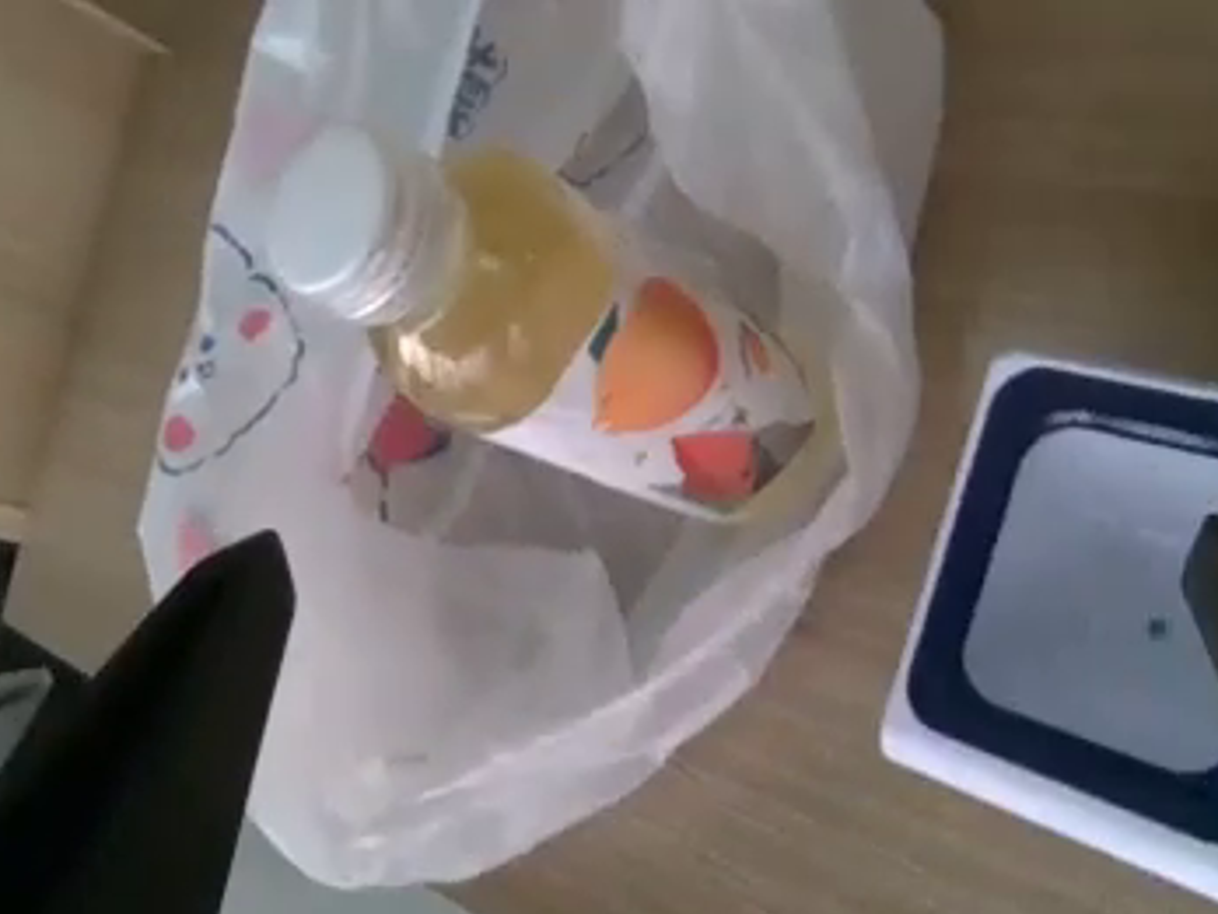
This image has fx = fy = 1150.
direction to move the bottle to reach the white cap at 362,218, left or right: left
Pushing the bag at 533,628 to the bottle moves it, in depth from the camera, closer
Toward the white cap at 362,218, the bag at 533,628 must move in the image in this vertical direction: up.
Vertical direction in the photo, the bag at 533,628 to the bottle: up.
